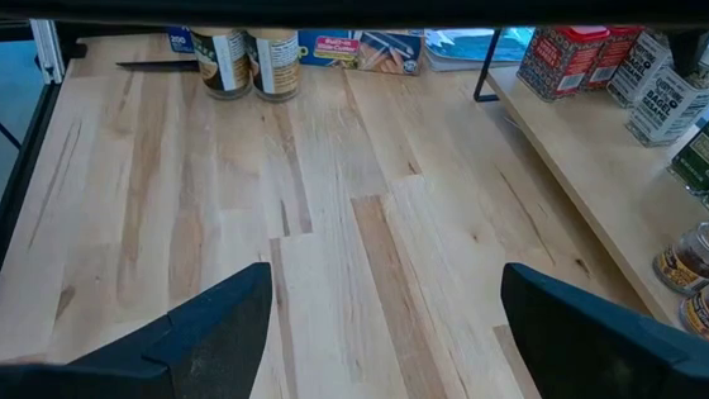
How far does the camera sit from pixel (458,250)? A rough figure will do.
Maybe 394 millimetres.
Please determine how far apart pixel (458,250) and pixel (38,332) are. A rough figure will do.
Roughly 366 millimetres.
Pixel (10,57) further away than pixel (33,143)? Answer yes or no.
yes
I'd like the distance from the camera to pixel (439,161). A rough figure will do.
Approximately 470 millimetres.
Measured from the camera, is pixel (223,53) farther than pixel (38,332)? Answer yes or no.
yes
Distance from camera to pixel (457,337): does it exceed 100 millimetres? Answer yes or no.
yes
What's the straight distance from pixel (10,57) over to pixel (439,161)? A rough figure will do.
Roughly 583 millimetres in a straight line.
